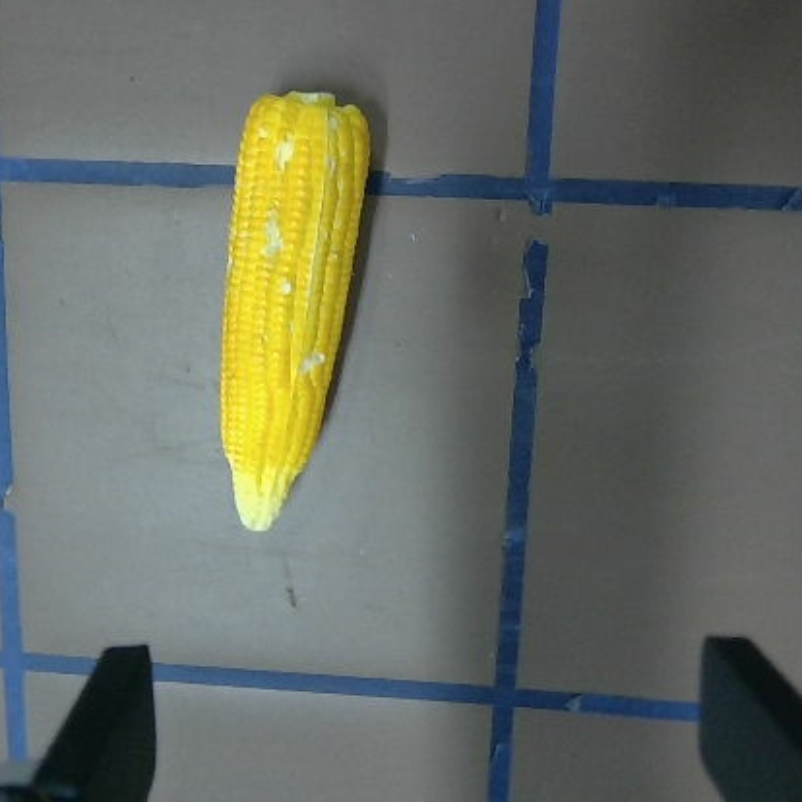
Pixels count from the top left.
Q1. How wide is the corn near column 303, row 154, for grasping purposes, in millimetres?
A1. 47 millimetres

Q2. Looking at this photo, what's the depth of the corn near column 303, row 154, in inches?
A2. 13.1 inches

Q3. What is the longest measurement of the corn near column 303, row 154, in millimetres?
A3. 184 millimetres

